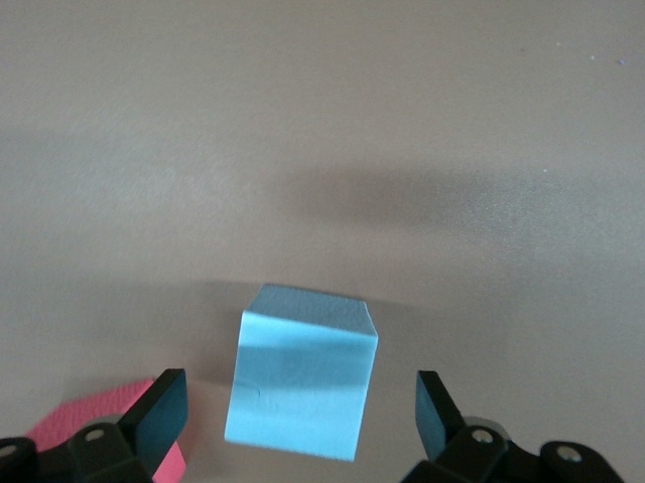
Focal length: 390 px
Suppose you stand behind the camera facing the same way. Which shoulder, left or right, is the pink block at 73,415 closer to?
left
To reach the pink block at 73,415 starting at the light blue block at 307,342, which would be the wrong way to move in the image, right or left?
right
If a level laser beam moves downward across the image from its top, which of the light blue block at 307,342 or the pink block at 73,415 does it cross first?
the light blue block
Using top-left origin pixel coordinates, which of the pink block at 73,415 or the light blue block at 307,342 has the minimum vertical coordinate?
the light blue block
